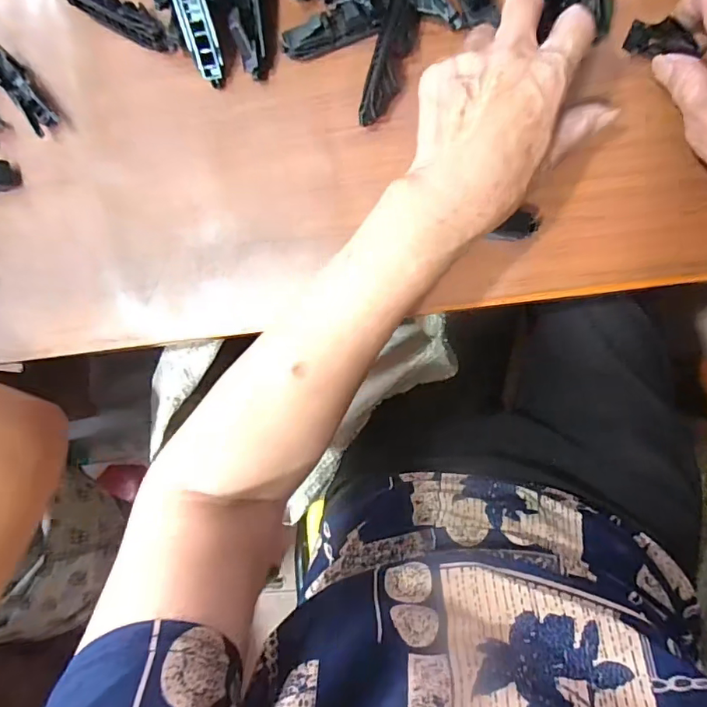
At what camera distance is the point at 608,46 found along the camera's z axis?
309mm

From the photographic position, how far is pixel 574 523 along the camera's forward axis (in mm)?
339

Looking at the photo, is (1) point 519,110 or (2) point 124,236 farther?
(2) point 124,236

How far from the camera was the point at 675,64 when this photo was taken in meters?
0.277

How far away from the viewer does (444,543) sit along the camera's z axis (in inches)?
13.16

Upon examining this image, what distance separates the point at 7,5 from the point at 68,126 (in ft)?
0.331

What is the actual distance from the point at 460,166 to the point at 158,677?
0.266 metres

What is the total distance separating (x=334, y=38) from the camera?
33.8 centimetres

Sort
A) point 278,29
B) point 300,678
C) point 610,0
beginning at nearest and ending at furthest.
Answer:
point 300,678 < point 610,0 < point 278,29

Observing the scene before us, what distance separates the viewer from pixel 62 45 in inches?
15.36

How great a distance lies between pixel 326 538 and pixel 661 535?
28.5cm

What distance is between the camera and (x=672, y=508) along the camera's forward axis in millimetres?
382

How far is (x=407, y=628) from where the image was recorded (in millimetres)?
254

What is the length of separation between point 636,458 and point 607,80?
296mm

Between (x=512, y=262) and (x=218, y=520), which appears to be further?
(x=512, y=262)

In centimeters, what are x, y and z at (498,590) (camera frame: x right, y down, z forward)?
(8.6, 14.0, 27.4)

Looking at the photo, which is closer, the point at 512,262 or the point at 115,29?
the point at 512,262

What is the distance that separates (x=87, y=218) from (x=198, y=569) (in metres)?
0.275

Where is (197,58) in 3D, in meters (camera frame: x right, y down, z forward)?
(-0.103, -0.198, 0.352)

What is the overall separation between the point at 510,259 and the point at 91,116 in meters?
0.322

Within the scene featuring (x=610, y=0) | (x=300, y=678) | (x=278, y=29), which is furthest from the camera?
(x=278, y=29)

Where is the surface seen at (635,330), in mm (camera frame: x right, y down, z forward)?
(252, -20, 413)

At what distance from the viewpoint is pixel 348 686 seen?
0.216m
